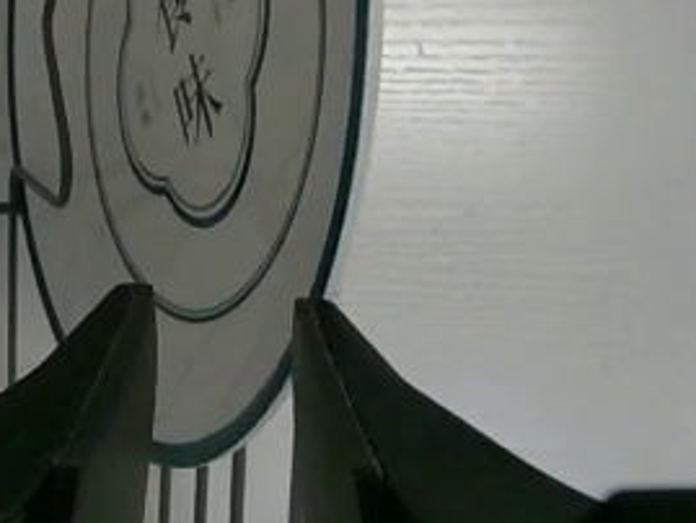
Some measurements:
Prompt: point column 513, row 428 further from lens than point column 91, row 291
Response: Yes.

Prompt: Report the depth value at point column 609, row 166. Give it in millimetres. No need to be exact. Just the number.
Response: 348

Prompt: What is the depth value of point column 21, row 392? Give it in millimetres. No need to be exact. Just the number.
Response: 102

Prompt: How far from the camera would you say point column 29, row 262 is? Give it in millimetres. No need to be exact. Just the number.
Response: 303

Prompt: Would you say point column 503, row 407 or point column 55, row 156 is farther from the camera?
Response: point column 503, row 407

Prompt: Give me the direct distance from point column 21, row 392 to point column 609, row 166. Give it in millimetres. No need to be exact. Just the number.
Response: 277

Prompt: Please determine how far apart point column 91, row 291 and point column 55, row 156 are. Give it in millimetres. No need to be exact. Just the number.
Response: 43

